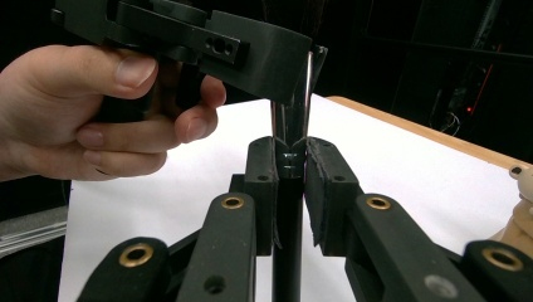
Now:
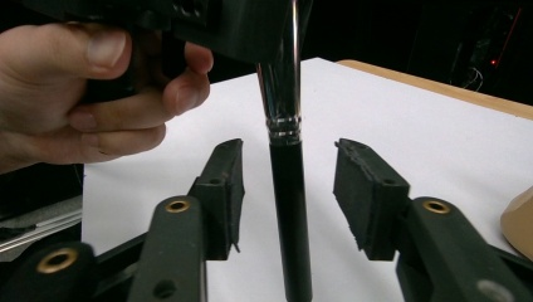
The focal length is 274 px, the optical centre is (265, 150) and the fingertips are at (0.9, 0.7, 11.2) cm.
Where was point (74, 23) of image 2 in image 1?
[108, 47]
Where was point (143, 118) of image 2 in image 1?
[150, 143]
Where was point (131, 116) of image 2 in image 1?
[138, 139]
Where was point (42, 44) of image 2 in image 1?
[73, 60]
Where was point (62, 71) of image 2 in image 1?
[86, 86]
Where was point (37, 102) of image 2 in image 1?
[52, 114]
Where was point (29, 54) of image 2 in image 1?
[59, 68]
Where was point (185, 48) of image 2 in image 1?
[202, 83]
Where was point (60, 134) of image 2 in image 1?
[64, 148]
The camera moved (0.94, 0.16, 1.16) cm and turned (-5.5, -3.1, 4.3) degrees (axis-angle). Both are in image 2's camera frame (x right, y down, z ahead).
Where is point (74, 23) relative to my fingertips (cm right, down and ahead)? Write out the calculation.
In image 1: (108, 47)
Lens distortion: small
Without the rotation = (108, 47) rotated by (5.5, 3.1, -4.3) degrees = (113, 31)
Shift in x = 113 - 74 = 39 px
Pixels from centre = 113 - 265 = -152 px
Depth = (focal length · move right - pixels from centre · move ahead) / shift = (274 · 0.94 - (-152) · 1.16) / 39 = (257.56 - (-176.32)) / 39 = 433.88 / 39 = 11.1 cm
Right of the camera = (x - centre x) · depth / focal length = (74 - 265) · 11.1 / 274 = -7.7 cm
Down from the camera = (y - centre y) · depth / focal length = (23 - 150) · 11.1 / 274 = -5.1 cm
Offset = (right, down, depth) - fingertips = (-7.7, -5.1, 11.1) - (0.9, 0.7, 11.2) = (-8.6, -5.8, -0.1) cm
If I closed now, would that point be between the fingertips? no
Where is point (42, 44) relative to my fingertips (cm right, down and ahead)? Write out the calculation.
In image 1: (73, 60)
Lens distortion: small
Without the rotation = (73, 60) rotated by (5.5, 3.1, -4.3) degrees = (81, 48)
Shift in x = 81 - 42 = 39 px
Pixels from centre = 81 - 265 = -184 px
Depth = (focal length · move right - pixels from centre · move ahead) / shift = (274 · 0.94 - (-184) · 1.16) / 39 = (257.56 - (-213.44)) / 39 = 471 / 39 = 12.1 cm
Right of the camera ≈ -10.0 cm
Down from the camera ≈ -4.7 cm
Offset = (right, down, depth) - fingertips = (-10.0, -4.7, 12.1) - (0.9, 0.7, 11.2) = (-10.9, -5.4, 0.9) cm
If I closed now, would that point be between the fingertips? no
